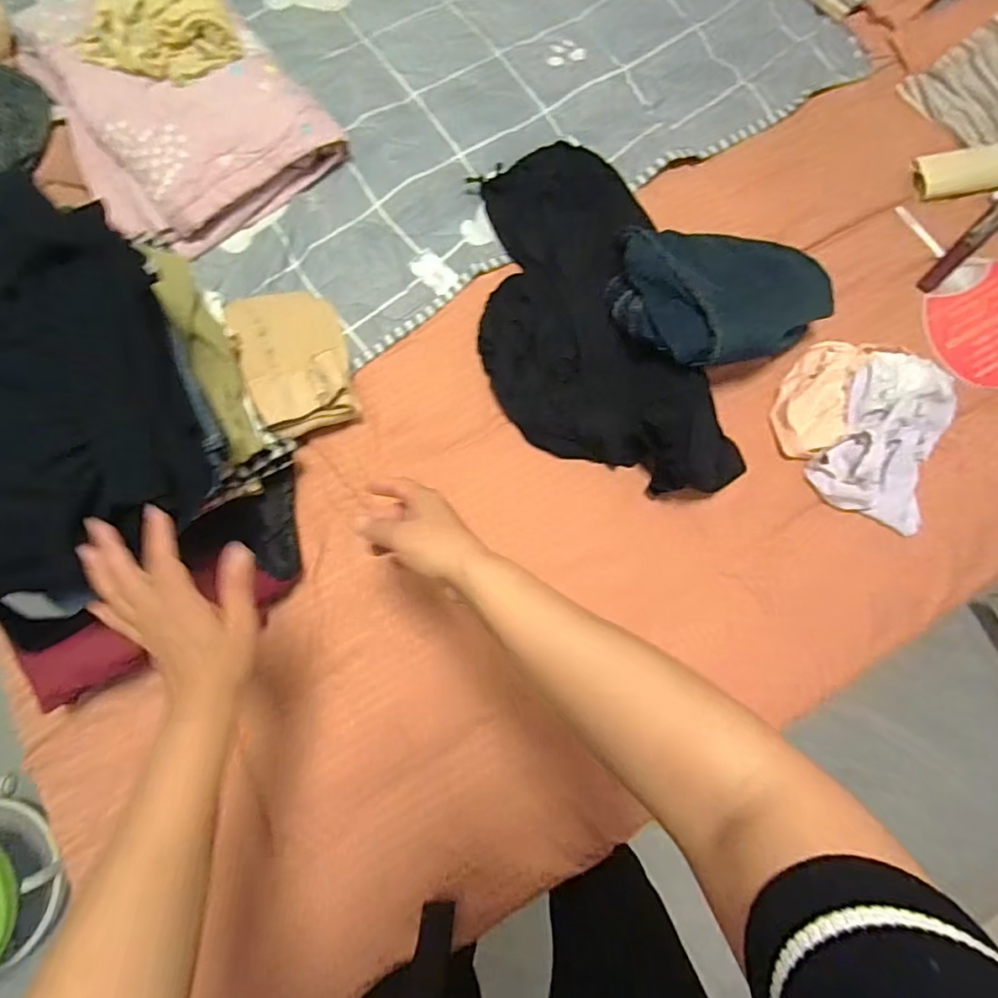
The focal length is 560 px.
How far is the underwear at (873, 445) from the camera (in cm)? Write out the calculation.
Edge pixels: (921, 357), (855, 513)
Physical span ≈ 23.0 cm
Apparent span = √((921 - 855)² + (513 - 357)²) = 169 px
Distance from the camera = focal length · physical span / apparent span = 560 · 23.0 / 169 = 76.2 cm
